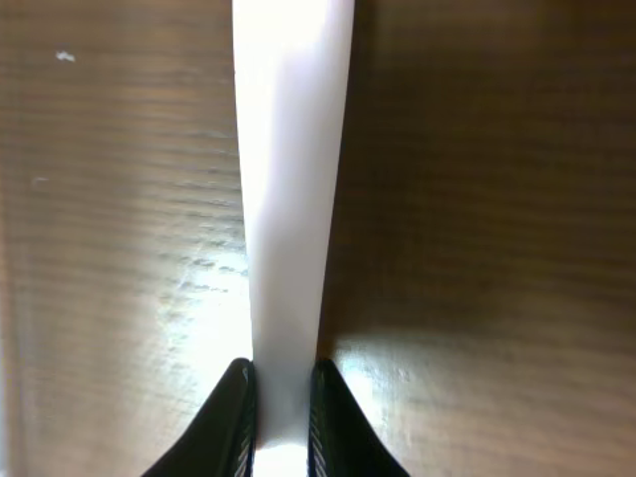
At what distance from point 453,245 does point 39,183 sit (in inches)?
4.07

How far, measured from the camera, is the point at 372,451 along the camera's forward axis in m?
0.06

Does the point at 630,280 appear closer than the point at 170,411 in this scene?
Yes

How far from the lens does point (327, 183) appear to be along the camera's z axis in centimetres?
9.4

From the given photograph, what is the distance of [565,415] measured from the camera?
4.04 inches

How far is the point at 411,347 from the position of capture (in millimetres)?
103

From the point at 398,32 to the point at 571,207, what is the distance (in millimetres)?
49

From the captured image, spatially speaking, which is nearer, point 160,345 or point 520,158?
point 520,158

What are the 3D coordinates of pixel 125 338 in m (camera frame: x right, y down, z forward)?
(-0.053, 0.028, 0.114)

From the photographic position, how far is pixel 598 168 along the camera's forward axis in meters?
0.09

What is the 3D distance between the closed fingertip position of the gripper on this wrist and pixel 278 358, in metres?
0.01

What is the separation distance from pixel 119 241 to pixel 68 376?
48 mm

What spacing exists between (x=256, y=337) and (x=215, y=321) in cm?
1.2

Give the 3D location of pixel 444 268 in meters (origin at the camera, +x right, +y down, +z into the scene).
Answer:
(0.027, 0.007, 0.097)

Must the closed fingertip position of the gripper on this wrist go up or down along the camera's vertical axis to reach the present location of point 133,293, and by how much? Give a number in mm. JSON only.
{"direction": "up", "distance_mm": 20}

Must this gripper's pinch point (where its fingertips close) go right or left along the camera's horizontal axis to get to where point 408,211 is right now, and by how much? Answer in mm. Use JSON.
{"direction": "right", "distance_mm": 28}

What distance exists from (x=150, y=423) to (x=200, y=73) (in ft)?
0.32

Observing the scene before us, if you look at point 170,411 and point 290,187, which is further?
point 170,411

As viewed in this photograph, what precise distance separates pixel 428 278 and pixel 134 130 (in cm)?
7.6

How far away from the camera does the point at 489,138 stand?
0.09 m

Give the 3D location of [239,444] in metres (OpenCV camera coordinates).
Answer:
(-0.014, 0.036, 0.073)

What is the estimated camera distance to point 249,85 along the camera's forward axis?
0.09m

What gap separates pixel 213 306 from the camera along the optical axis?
108mm

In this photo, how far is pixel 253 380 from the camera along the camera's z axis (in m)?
0.10

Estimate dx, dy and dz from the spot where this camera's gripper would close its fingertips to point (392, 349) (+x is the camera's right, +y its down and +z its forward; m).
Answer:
(0.027, -0.008, 0.009)
